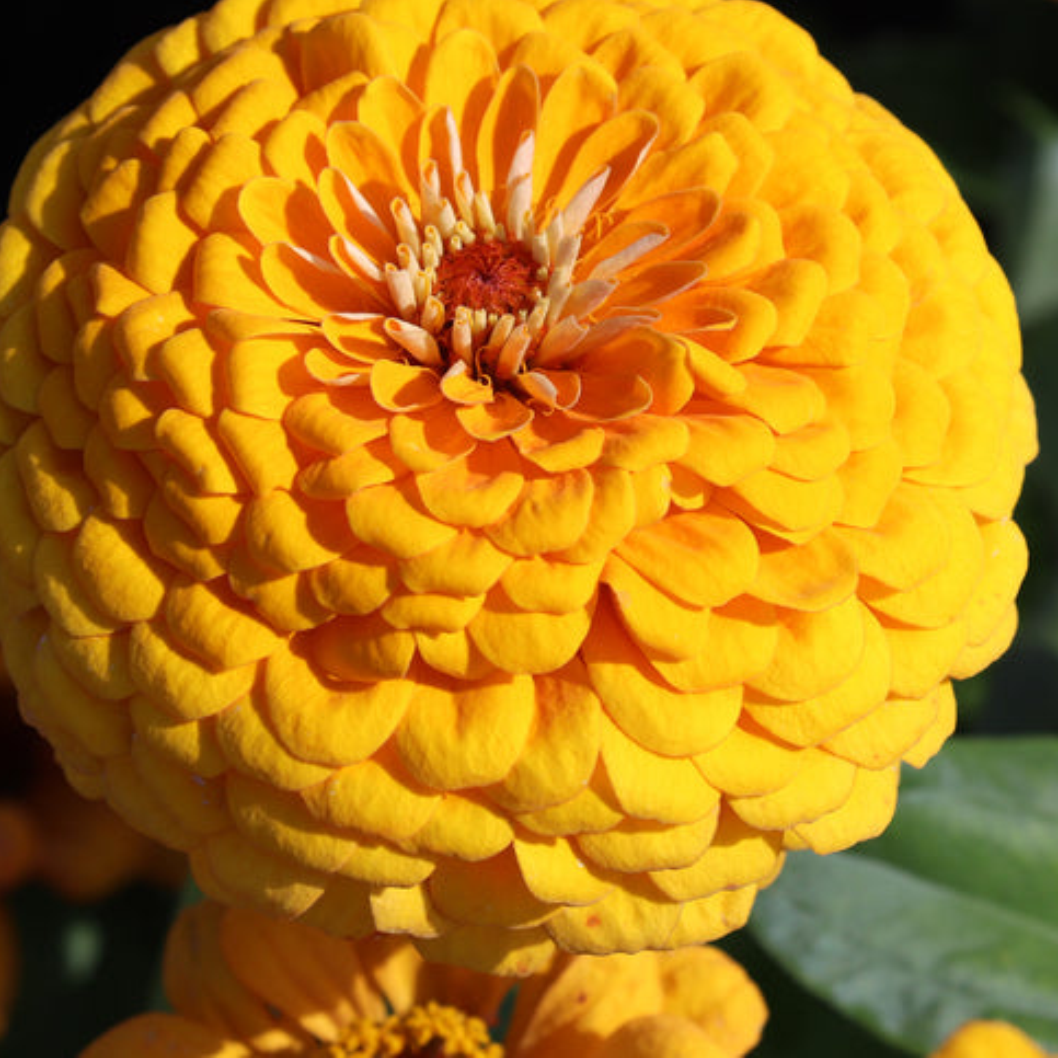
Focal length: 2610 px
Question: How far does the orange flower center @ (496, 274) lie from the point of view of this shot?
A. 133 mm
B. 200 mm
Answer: B. 200 mm

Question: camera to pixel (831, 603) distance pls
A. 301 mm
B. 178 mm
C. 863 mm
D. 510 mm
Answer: B. 178 mm

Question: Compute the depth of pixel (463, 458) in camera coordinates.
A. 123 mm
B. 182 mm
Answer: B. 182 mm

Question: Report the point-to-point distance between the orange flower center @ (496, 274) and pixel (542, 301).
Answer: 7 mm

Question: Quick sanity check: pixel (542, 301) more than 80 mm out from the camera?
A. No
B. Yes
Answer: B. Yes

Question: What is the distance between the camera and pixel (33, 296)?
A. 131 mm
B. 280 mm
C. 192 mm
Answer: C. 192 mm

